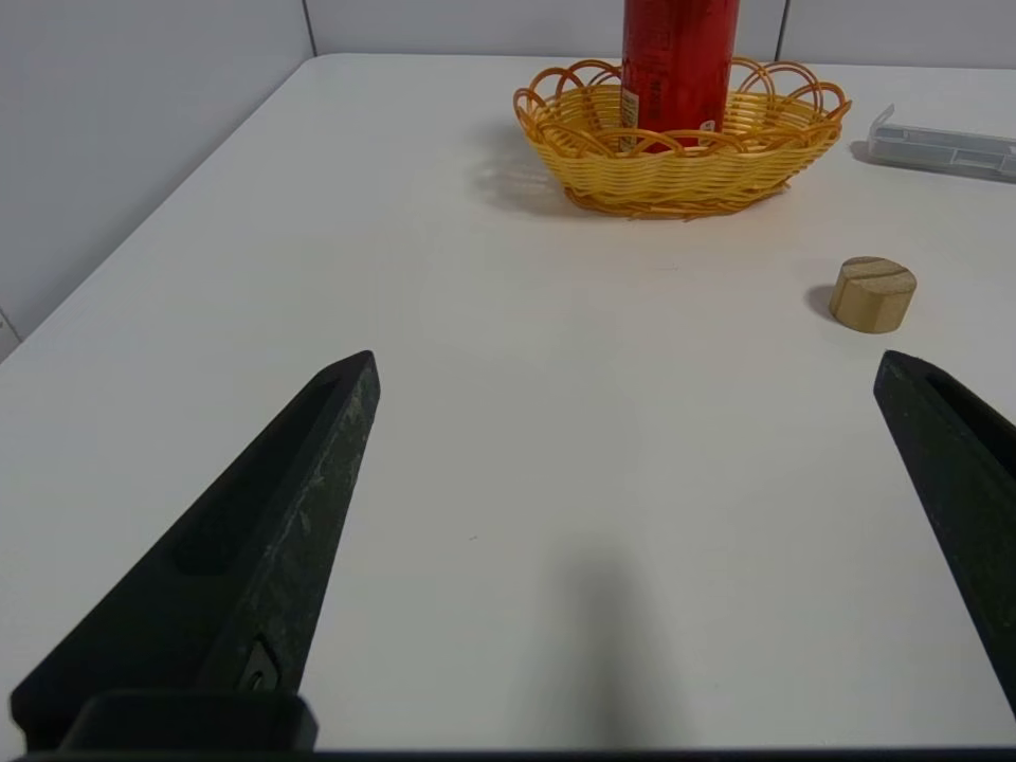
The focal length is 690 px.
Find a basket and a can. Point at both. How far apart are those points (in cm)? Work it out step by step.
Basket: pixel (683, 165), depth ≈ 33.9 cm
Can: pixel (681, 64), depth ≈ 35.1 cm
Difference across the image ≈ 5.7 cm
Depth difference = 35.1 - 33.9 = 1.2 cm
Straight-line distance = √(difference across the image² + depth difference²) = √(5.7² + 1.2²) = 5.8 cm
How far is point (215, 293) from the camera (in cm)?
31.8
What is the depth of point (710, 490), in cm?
23.2
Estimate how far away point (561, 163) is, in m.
0.351
